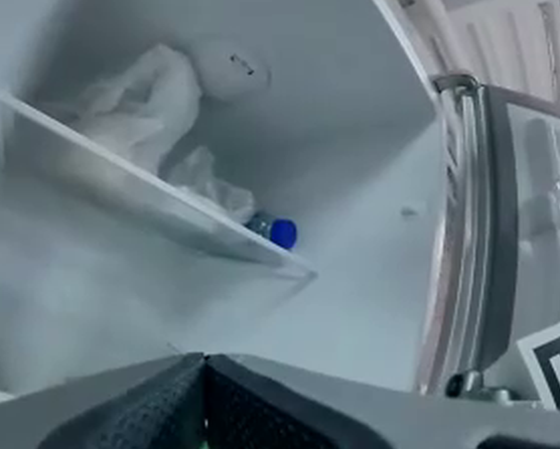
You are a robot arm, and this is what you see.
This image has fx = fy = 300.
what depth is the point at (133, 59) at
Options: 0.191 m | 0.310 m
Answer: 0.310 m
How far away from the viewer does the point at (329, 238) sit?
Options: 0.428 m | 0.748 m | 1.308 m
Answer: 0.428 m
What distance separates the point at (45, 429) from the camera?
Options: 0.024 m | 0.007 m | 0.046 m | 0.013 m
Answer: 0.046 m
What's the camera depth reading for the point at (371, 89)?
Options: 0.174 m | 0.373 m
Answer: 0.373 m
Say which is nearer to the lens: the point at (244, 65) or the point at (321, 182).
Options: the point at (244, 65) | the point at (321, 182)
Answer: the point at (244, 65)
